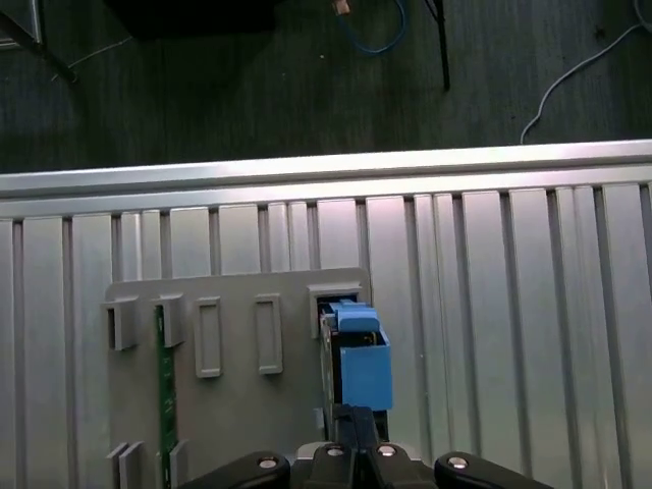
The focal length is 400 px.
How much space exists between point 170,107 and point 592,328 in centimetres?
120.0

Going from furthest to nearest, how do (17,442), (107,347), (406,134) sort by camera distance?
(406,134)
(17,442)
(107,347)

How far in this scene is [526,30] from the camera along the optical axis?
1.24 meters

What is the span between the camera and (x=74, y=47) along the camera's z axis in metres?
1.20

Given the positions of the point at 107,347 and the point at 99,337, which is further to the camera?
the point at 99,337

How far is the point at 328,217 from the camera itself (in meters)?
0.33

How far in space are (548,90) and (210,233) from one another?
1.28m

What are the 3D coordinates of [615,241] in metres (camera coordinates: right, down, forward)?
(0.244, -0.007, 0.335)

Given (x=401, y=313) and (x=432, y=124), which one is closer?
(x=401, y=313)

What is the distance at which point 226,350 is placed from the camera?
1.033 ft

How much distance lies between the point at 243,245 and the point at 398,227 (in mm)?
127

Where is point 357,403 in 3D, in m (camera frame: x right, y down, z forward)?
(0.013, 0.063, 0.165)

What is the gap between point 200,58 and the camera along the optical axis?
1.20m

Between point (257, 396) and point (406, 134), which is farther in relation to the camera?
point (406, 134)

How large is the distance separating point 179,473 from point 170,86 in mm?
1167

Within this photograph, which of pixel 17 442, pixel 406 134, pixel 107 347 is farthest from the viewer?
pixel 406 134

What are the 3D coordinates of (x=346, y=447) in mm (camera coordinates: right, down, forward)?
(6, 58, 117)

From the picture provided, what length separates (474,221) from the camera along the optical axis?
13.18 inches

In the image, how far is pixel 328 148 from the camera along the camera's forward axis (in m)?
1.19

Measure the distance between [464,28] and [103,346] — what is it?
4.363 feet

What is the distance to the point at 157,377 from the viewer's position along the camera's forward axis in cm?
31.3

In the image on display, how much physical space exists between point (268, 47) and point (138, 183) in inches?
41.04

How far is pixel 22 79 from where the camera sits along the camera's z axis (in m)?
1.19
